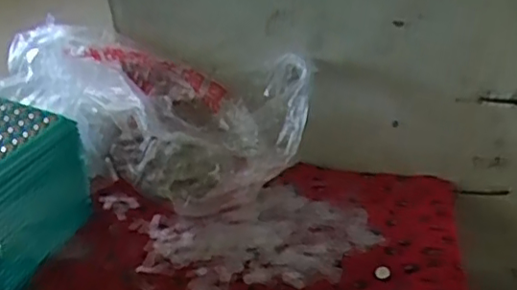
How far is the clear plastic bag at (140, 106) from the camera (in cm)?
56.4
